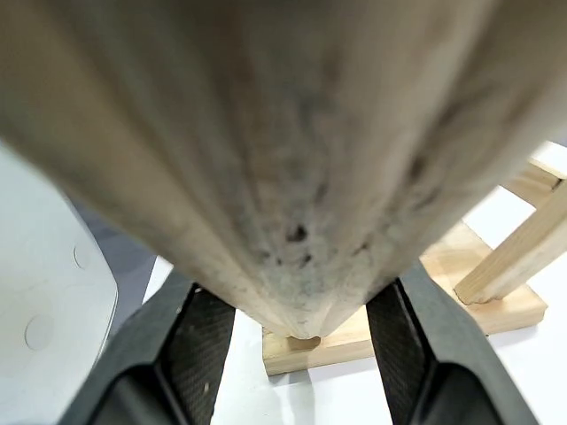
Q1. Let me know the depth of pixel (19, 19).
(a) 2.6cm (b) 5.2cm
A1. a

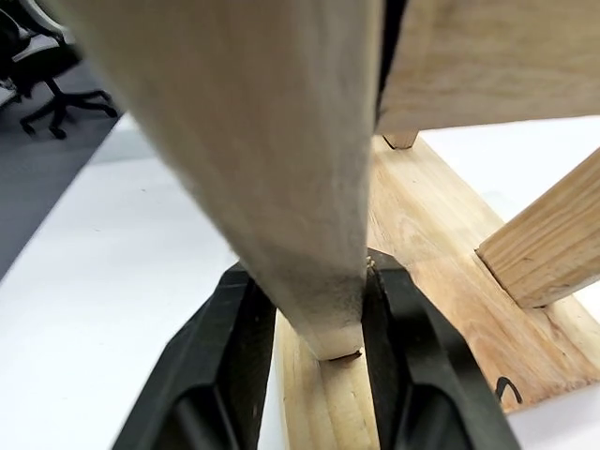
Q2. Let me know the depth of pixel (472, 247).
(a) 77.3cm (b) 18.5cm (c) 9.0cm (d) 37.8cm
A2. b

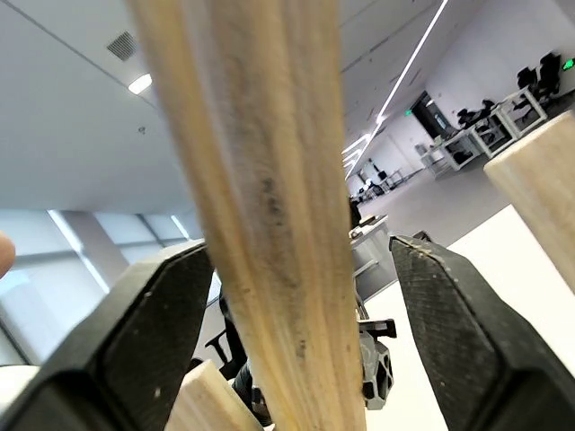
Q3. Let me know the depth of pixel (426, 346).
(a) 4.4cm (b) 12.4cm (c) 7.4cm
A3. c

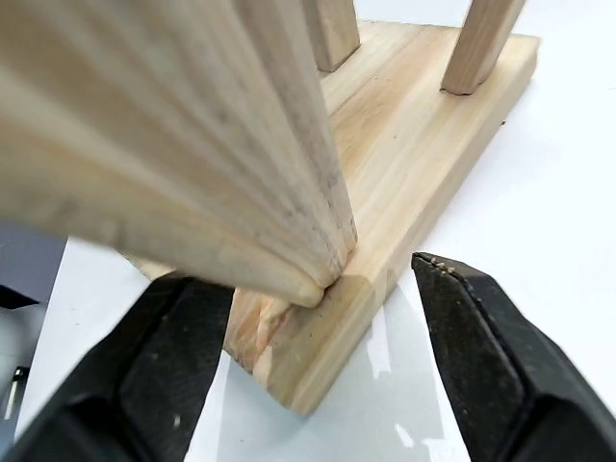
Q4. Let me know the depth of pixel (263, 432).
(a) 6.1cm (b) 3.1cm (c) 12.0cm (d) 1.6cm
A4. c

